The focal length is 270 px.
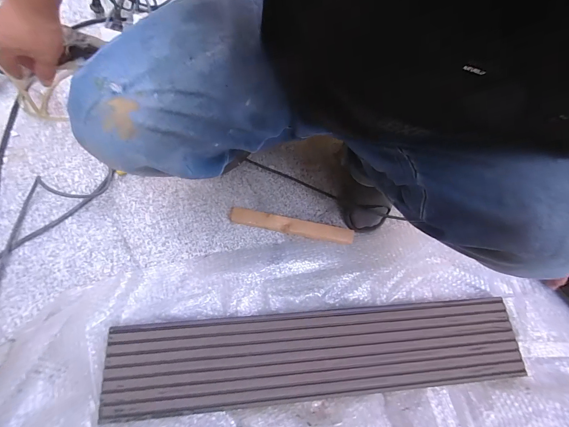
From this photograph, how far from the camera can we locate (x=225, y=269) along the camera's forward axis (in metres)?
0.57

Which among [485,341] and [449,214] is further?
[485,341]

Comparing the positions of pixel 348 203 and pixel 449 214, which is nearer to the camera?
pixel 449 214

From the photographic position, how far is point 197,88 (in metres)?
0.28

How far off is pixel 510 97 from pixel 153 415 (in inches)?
27.51

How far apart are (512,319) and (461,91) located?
52.9 centimetres

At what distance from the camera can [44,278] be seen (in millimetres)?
536

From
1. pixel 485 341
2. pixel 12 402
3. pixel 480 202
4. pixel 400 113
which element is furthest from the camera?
pixel 485 341

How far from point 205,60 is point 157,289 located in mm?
448

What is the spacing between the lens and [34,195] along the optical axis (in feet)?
1.91

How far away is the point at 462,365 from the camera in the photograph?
55.3 centimetres

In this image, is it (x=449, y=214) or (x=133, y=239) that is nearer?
(x=449, y=214)

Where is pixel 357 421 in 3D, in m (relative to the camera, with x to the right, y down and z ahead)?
(0.130, 0.376, 0.502)

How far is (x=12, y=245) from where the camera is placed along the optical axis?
1.787 ft

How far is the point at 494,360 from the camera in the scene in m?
0.56

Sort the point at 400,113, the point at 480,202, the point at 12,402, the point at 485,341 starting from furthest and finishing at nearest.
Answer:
the point at 485,341 > the point at 12,402 > the point at 400,113 > the point at 480,202

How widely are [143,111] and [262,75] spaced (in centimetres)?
17.2

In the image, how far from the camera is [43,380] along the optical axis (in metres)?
0.48

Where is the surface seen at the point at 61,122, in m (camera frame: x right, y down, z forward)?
(-0.551, -0.223, 0.648)

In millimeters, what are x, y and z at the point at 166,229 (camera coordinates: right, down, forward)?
(-264, 34, 597)

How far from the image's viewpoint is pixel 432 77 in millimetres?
371

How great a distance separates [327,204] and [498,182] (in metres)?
0.39

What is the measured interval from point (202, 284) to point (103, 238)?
242mm
